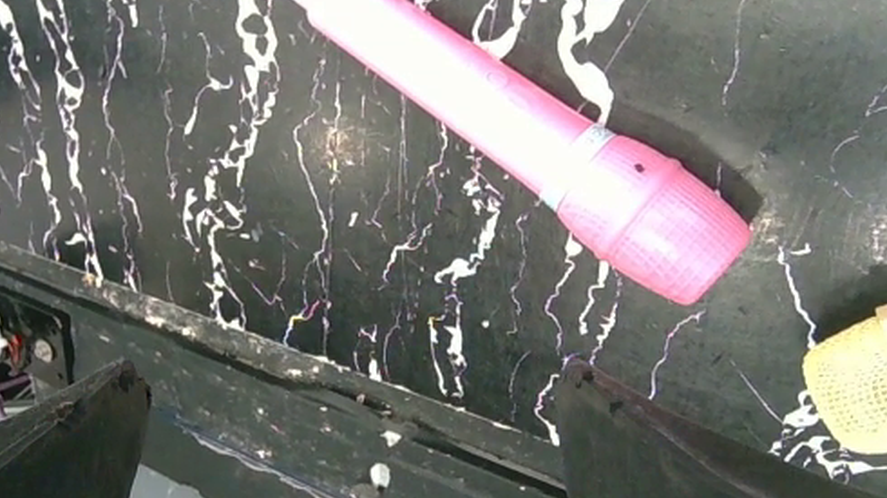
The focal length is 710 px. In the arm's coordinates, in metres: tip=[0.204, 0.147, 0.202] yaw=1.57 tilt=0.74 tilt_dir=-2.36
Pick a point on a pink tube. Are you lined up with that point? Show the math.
Pink tube: pixel (621, 196)
Where the gripper would land, going straight down: (567, 214)
Gap right in the picture ≈ 0.020 m
Gap up in the picture ≈ 0.010 m
Picture right, in the arm's axes = (cos(yaw), sin(yaw)) = (cos(1.57), sin(1.57)) = (0.001, 1.000)
Picture up, in the arm's axes = (-sin(yaw), cos(yaw)) = (-1.000, 0.001)
Move = gap right · picture right + gap up · picture up = 0.020 · (0.001, 1.000) + 0.010 · (-1.000, 0.001) = (-0.010, 0.020) m
Goal = tip + move = (0.204, 0.147) + (-0.010, 0.020) = (0.194, 0.167) m
Length of the move = √((-0.010)² + 0.020²) = 0.022 m
Lined up (within 0.02 m)? 0.022 ≥ 0.02, so no
